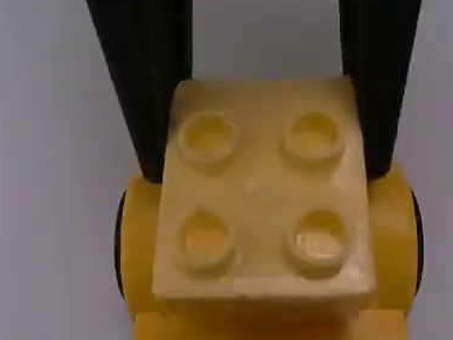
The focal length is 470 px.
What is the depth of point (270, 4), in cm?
17.7
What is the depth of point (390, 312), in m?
0.086
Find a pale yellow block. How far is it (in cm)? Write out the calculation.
Location: (234, 247)
Edges: (160, 199), (366, 195)
Span in the image = sqrt((366 - 160)**2 + (199 - 195)**2) = 206 px
True span ~ 3.3 cm
Distance = focal length * true span / span in the image = 470 * 3.3 / 206 = 7.5 cm
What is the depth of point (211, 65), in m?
0.157
